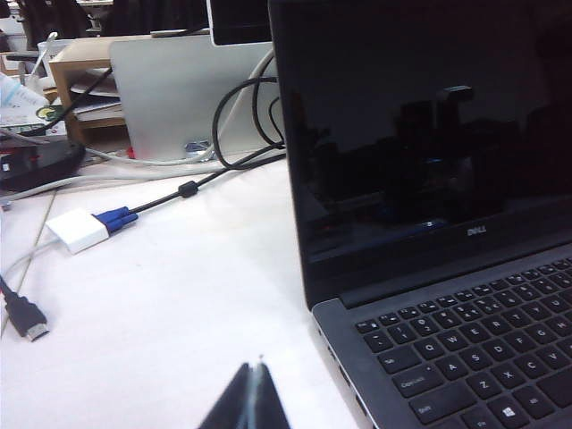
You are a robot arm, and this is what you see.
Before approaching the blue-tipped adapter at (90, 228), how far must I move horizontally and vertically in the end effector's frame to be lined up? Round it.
Move the gripper 8 inches left and 5 inches down.
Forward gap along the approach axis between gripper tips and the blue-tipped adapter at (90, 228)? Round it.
About 11 inches, forward only.
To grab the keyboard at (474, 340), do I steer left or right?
I'm going with right.
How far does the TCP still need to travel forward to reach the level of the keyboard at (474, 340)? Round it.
Around 5 inches to go.
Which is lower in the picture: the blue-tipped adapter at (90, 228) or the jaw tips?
In the picture, the jaw tips appear lower than the blue-tipped adapter at (90, 228).
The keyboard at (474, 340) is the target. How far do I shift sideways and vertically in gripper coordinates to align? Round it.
To line the gripper up with the keyboard at (474, 340) in its own frame, it should move 5 inches right and 5 inches down.
